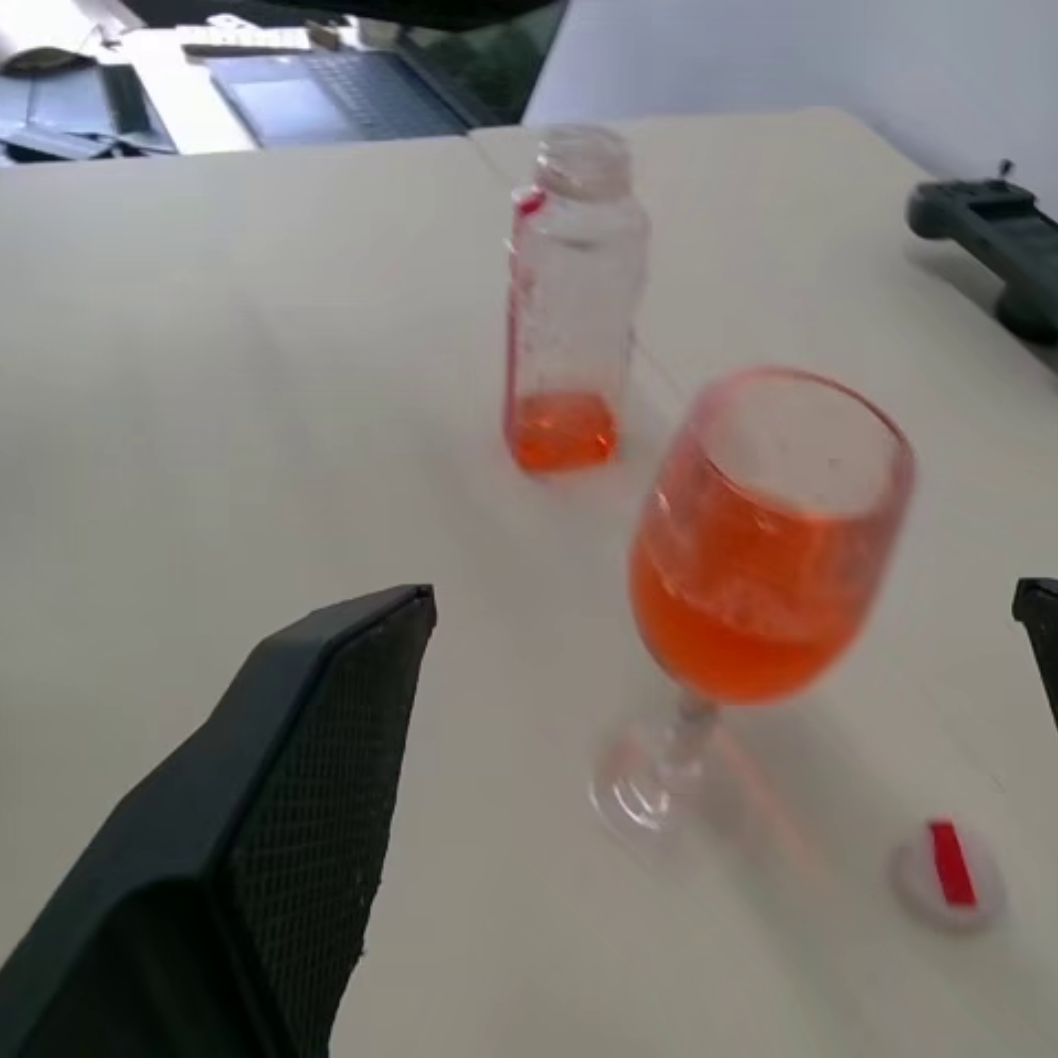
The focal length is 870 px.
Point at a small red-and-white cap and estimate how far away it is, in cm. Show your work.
Position in the image: (946, 871)
Edge pixels: (913, 837), (988, 923)
Size in pixels = sqrt((988 - 913)^2 + (923 - 837)^2) = 114 px
Real size ≈ 3.8 cm
Distance from the camera = focal length * real size / size in pixels = 870 * 3.8 / 114 = 29.0 cm
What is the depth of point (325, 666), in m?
0.075
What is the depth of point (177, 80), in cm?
106.9
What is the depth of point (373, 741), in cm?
8.3
